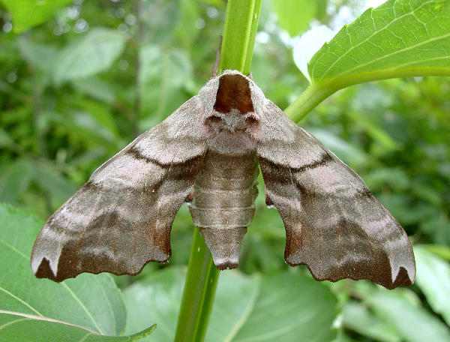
The camera sees the moth at a depth of 11 cm.
